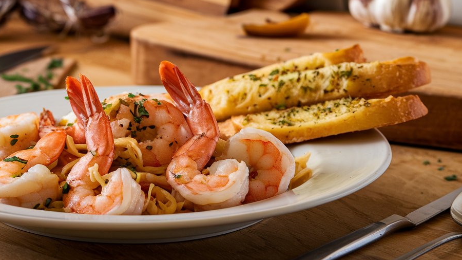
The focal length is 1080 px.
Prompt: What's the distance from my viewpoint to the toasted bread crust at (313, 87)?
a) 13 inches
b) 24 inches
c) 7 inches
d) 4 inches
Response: b

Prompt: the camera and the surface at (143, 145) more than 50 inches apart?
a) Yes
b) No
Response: b

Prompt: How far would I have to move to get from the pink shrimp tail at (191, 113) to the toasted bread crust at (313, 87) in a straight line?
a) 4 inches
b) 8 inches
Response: a

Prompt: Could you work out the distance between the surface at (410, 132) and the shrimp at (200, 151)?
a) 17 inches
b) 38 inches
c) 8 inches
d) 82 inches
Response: c

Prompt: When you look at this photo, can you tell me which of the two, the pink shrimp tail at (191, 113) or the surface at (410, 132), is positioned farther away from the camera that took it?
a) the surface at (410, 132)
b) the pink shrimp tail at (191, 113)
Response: a

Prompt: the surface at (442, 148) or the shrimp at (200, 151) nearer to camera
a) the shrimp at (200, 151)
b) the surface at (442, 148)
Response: a

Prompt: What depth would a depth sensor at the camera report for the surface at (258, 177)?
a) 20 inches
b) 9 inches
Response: a

